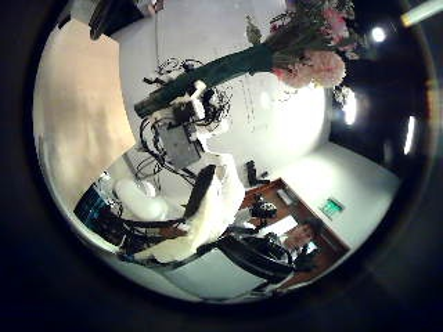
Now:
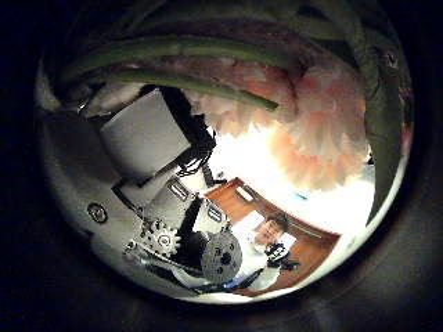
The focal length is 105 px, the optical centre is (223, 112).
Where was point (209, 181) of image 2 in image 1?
[253, 180]
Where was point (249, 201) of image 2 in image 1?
[288, 204]
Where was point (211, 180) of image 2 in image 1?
[254, 179]
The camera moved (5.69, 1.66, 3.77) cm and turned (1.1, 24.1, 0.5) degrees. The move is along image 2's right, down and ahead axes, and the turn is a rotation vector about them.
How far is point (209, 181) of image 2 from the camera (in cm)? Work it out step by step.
In image 1: (253, 180)
Lens distortion: too large to triangulate
Estimated depth: about 127.1 cm
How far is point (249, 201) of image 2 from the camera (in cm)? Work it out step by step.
In image 1: (288, 204)
Lens distortion: too large to triangulate
Estimated depth: about 107.9 cm
